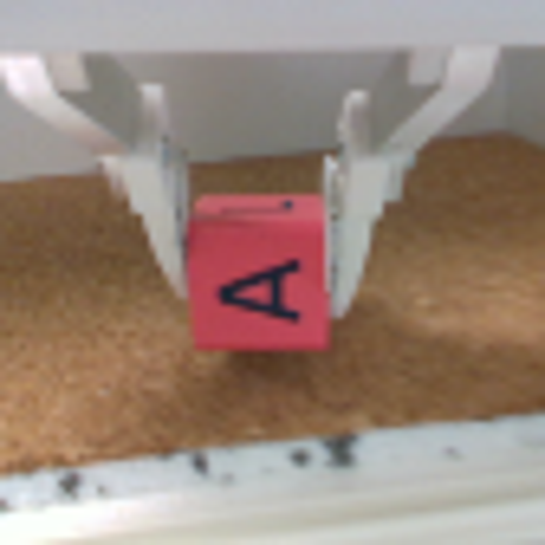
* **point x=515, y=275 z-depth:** 24.2cm
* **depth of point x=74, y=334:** 22.6cm
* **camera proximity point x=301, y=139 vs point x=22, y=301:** Point x=22, y=301
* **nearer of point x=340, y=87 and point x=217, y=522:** Point x=217, y=522
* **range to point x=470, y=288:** 23.6cm
